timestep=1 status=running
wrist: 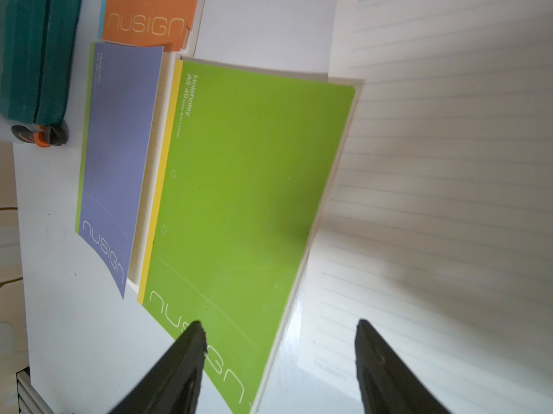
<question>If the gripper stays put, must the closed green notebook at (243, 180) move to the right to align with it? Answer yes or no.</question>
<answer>yes</answer>
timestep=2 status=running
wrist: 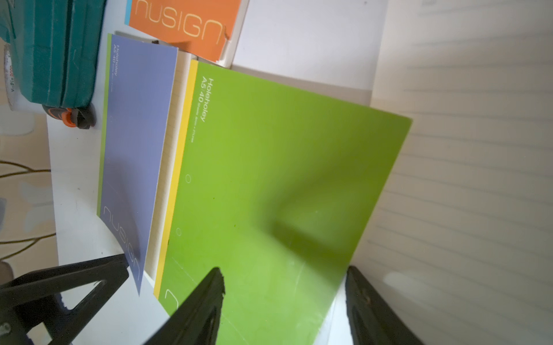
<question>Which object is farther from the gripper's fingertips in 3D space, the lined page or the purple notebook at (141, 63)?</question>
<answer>purple notebook</answer>
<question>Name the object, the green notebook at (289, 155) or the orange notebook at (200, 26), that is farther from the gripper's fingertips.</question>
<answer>orange notebook</answer>
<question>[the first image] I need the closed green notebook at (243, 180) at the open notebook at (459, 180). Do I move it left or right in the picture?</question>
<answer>right</answer>
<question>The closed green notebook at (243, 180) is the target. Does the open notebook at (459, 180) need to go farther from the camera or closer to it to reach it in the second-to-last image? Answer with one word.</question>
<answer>farther</answer>
